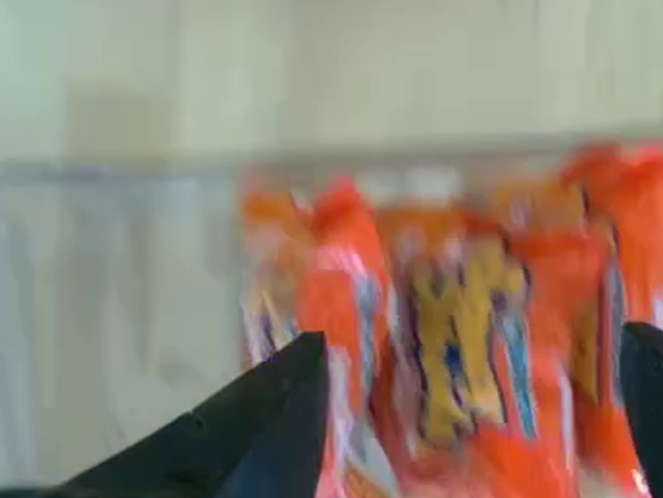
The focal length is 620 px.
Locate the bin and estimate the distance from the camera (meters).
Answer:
[137, 339], 0.281 meters

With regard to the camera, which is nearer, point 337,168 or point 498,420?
point 498,420

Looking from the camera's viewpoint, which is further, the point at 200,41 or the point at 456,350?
the point at 200,41

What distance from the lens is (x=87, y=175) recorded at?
10.73 inches

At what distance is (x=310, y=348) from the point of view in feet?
0.327

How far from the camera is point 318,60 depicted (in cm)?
27.5

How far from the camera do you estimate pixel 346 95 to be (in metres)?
0.277

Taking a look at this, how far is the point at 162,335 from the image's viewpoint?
0.922 feet

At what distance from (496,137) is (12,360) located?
232mm

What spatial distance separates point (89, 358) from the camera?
0.280 m

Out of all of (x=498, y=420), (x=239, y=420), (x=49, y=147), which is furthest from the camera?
(x=49, y=147)

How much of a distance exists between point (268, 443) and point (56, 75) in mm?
239

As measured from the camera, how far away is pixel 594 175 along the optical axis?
7.85 inches

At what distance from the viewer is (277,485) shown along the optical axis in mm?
77

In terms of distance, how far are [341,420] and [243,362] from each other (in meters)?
0.088

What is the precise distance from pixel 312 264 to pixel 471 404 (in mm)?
73

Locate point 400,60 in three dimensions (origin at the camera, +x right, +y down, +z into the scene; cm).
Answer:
(3.1, -8.3, 27.8)

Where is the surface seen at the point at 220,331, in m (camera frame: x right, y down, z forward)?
(-0.048, 0.037, 0.283)
